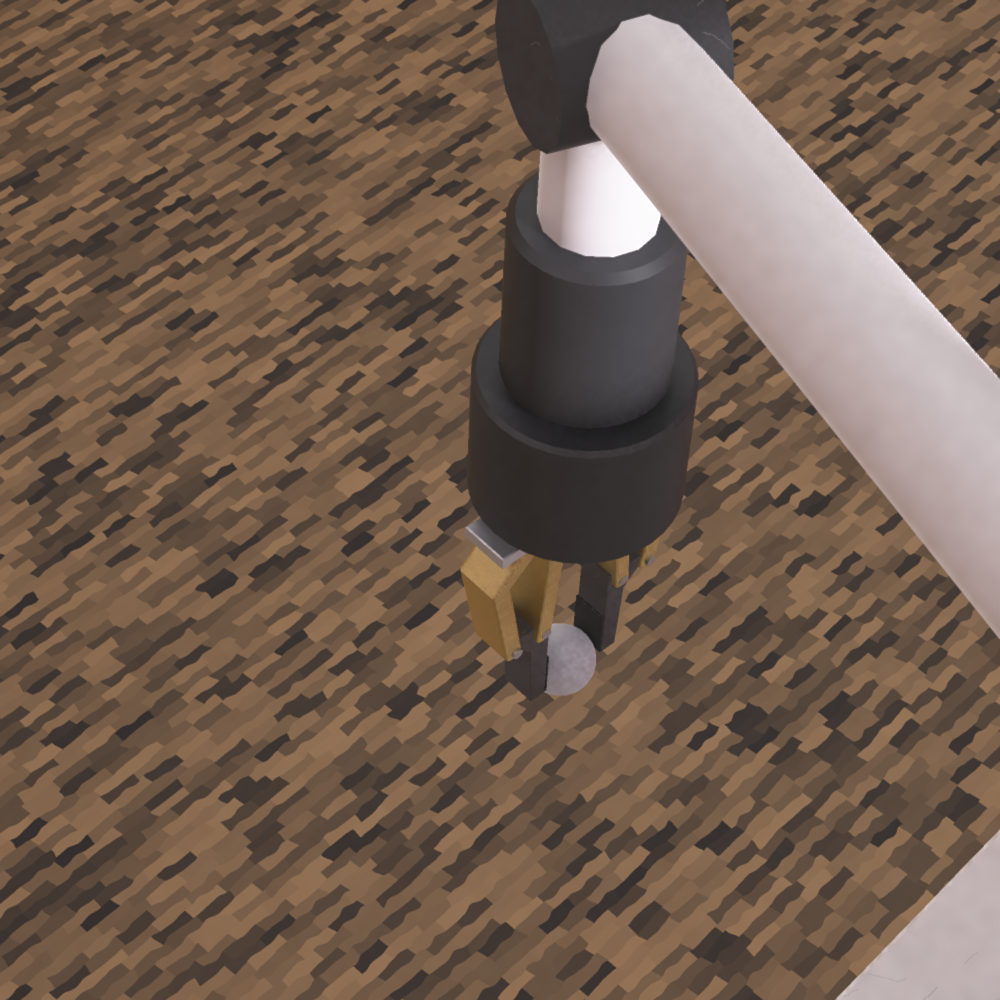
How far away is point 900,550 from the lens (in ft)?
7.829

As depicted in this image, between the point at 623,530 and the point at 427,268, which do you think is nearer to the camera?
the point at 623,530

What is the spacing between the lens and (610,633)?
3.343 ft

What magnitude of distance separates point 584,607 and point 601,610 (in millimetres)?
10

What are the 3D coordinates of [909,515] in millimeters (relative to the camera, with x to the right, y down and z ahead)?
(101, 4, 621)

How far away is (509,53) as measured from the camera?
0.785 meters

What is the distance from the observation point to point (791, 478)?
2450mm

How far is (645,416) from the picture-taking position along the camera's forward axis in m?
0.877

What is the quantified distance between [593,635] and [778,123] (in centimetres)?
189.4

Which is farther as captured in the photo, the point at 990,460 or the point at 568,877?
the point at 568,877

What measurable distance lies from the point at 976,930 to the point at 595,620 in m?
0.216

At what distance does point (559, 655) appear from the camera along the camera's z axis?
1005 millimetres

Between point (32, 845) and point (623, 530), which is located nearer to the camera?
point (623, 530)

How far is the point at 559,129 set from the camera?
761 mm

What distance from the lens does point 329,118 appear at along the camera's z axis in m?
2.828

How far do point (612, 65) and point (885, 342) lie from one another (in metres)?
0.155

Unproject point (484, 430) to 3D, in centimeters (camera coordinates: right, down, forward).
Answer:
(-0.5, -2.4, 88.5)
